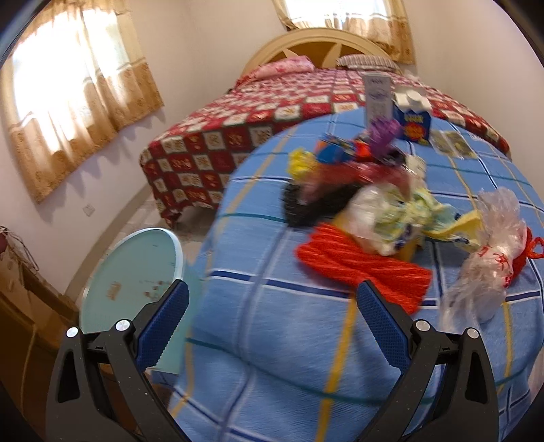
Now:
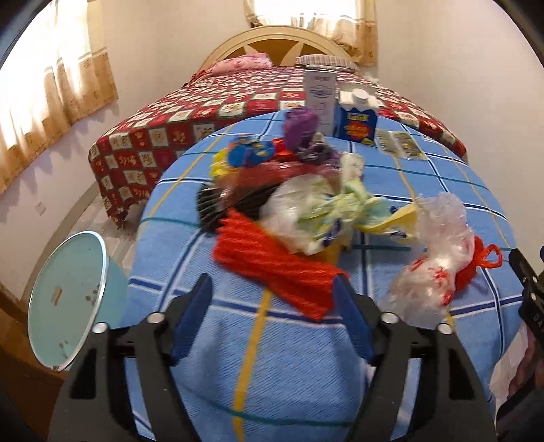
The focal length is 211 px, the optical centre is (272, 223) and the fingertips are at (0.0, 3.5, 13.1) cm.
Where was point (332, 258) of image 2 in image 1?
[409, 257]
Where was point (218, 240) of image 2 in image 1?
[307, 234]
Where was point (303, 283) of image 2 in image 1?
[398, 278]
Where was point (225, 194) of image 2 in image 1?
[310, 190]
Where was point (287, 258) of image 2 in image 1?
[373, 257]
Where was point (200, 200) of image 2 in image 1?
[284, 195]
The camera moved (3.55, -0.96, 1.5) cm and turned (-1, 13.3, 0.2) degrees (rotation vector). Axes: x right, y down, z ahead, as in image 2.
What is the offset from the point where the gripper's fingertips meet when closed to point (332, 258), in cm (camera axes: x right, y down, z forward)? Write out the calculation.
Same point in image 1: (409, 257)
Lens distortion: too large to triangulate
Depth by eye ≈ 16.1 cm
Right of the camera ≈ 4.8 cm
Down from the camera ≈ 2.8 cm
Offset = (right, down, depth) - fingertips = (4.8, 2.8, 16.1) - (0.0, 3.5, 13.1) = (4.8, -0.7, 3.0) cm
Between the fingers? no
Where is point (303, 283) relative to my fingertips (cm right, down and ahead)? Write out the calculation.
Same point in image 1: (398, 278)
Lens distortion: too large to triangulate
Depth by eye ≈ 13.8 cm
Right of the camera ≈ 2.1 cm
Down from the camera ≈ 4.1 cm
Offset = (right, down, depth) - fingertips = (2.1, 4.1, 13.8) - (0.0, 3.5, 13.1) = (2.1, 0.6, 0.7) cm
Between the fingers? maybe
